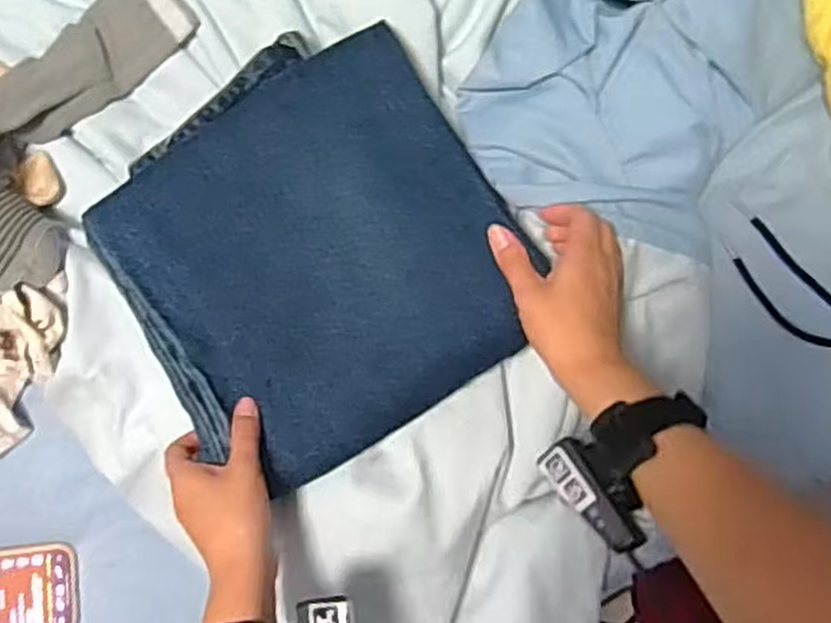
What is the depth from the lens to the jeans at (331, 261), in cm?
56.2
